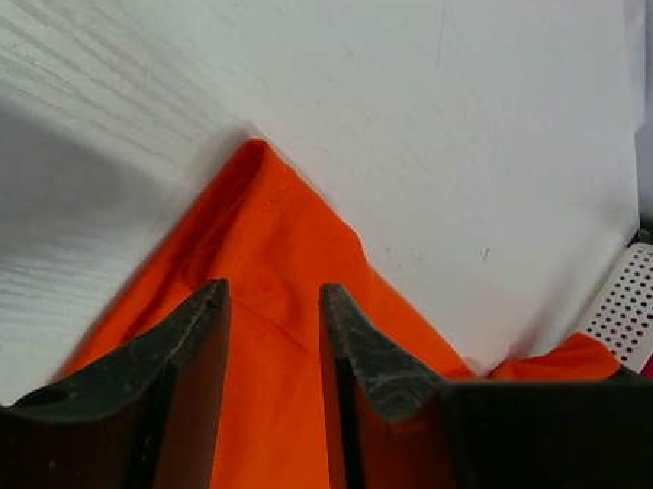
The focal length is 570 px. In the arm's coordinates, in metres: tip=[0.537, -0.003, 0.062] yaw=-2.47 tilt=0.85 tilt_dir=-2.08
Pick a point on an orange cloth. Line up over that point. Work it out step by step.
Orange cloth: at (269, 225)
Going straight down, the gripper lands at: (196, 244)
Error right in the image: about 0.024 m
Error up in the image: about -0.002 m
Image right, in the arm's axes = (cos(yaw), sin(yaw)) = (cos(-2.47), sin(-2.47)) = (-0.783, -0.622)
Image up, in the arm's axes = (-sin(yaw), cos(yaw)) = (0.622, -0.783)
Move = error right * image right + error up * image up = 0.024 * (-0.783, -0.622) + (-0.002) * (0.622, -0.783) = (-0.020, -0.013) m
Goal = tip + move = (0.537, -0.003) + (-0.020, -0.013) = (0.517, -0.016) m
Distance to move = sqrt((-0.020)^2 + (-0.013)^2) = 0.024 m
Lined up before the move (within 0.02 m)? 0.024 >= 0.02, so no
